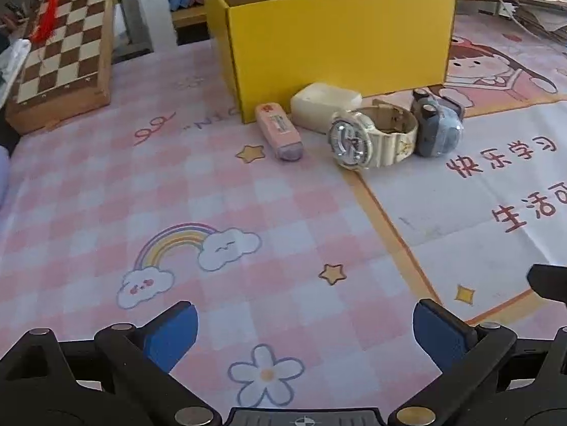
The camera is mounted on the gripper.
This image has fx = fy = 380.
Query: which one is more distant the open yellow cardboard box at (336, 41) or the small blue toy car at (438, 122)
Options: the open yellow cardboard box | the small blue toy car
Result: the open yellow cardboard box
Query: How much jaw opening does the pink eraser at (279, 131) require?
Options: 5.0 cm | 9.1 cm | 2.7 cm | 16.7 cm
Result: 2.7 cm
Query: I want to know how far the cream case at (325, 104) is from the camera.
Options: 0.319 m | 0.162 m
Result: 0.319 m
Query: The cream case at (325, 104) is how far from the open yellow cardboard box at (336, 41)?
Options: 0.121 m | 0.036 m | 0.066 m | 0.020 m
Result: 0.066 m
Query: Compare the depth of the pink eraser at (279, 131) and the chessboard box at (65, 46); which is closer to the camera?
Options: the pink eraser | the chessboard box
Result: the pink eraser
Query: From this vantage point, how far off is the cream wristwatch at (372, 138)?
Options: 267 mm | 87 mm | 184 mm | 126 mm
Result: 267 mm
